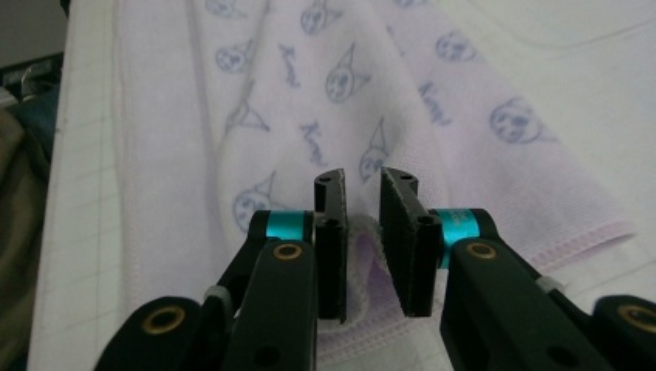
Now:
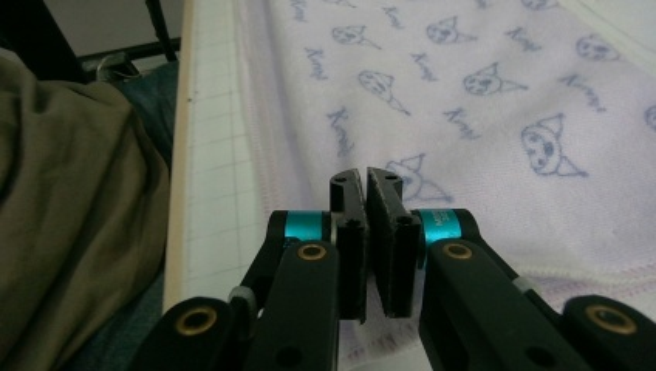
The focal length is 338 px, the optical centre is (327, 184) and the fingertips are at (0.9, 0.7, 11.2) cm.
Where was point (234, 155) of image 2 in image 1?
[101, 190]
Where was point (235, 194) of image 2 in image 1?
[99, 234]
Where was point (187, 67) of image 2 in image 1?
[58, 92]
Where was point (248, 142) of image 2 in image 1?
[116, 175]
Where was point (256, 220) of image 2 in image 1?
[119, 263]
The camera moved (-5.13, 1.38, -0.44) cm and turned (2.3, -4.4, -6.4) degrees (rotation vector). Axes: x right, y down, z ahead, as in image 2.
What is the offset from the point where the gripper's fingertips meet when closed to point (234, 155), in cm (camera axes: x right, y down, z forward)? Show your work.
Same point in image 1: (101, 190)
Lens distortion: small
Without the rotation = (101, 190) rotated by (-2.3, 4.4, 6.4) degrees = (137, 180)
Parallax in x = 137 - 234 = -97 px
Pixels from centre = 137 - 327 = -190 px
Depth = (focal length * move right - pixels from centre * move ahead) / parallax = (338 * (-5.13) - (-190) * (-0.44)) / (-97) = (-1733.94 - 83.6) / (-97) = -1817.54 / (-97) = 18.7 cm
Right of the camera = (x - centre x) * depth / focal length = (234 - 327) * 18.7 / 338 = -5.1 cm
Down from the camera = (y - centre y) * depth / focal length = (155 - 184) * 18.7 / 338 = -1.6 cm
Offset = (right, down, depth) - fingertips = (-5.1, -1.6, 18.7) - (0.9, 0.7, 11.2) = (-6.0, -2.3, 7.5) cm
Between the fingers? no
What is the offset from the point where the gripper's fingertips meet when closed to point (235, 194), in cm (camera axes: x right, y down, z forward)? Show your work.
Same point in image 1: (99, 234)
Lens distortion: small
Without the rotation = (99, 234) rotated by (-2.3, 4.4, 6.4) degrees = (129, 222)
Parallax in x = 129 - 235 = -106 px
Pixels from centre = 129 - 327 = -198 px
Depth = (focal length * move right - pixels from centre * move ahead) / parallax = (338 * (-5.13) - (-198) * (-0.44)) / (-106) = (-1733.94 - 87.12) / (-106) = -1821.06 / (-106) = 17.2 cm
Right of the camera = (x - centre x) * depth / focal length = (235 - 327) * 17.2 / 338 = -4.7 cm
Down from the camera = (y - centre y) * depth / focal length = (194 - 184) * 17.2 / 338 = 0.5 cm
Offset = (right, down, depth) - fingertips = (-4.7, 0.5, 17.2) - (0.9, 0.7, 11.2) = (-5.6, -0.2, 6.0) cm
Between the fingers? no
